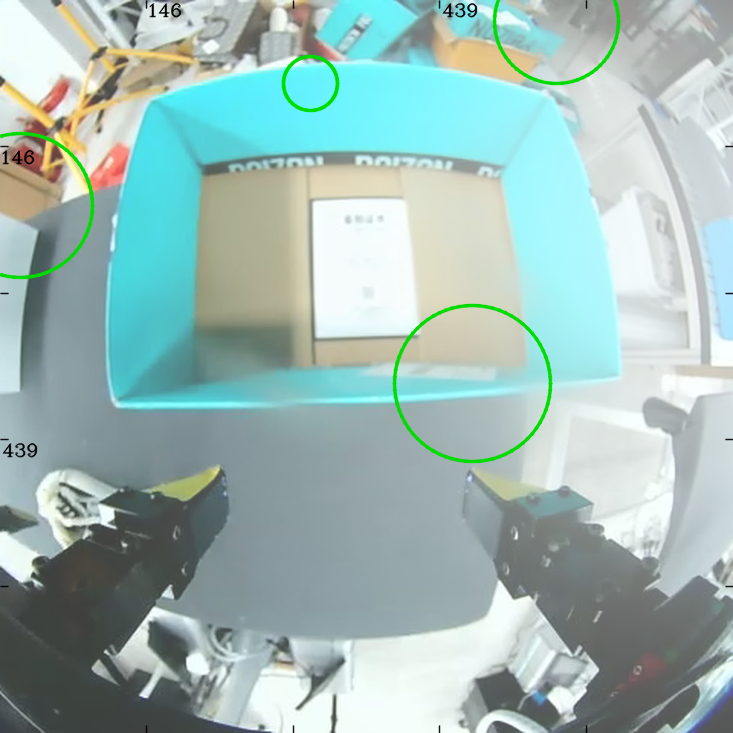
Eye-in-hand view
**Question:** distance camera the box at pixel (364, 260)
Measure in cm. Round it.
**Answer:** The camera is 34 centimeters from the box at pixel (364, 260).

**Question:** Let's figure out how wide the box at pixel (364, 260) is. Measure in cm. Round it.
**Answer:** About 11 centimeters, judging by the image.

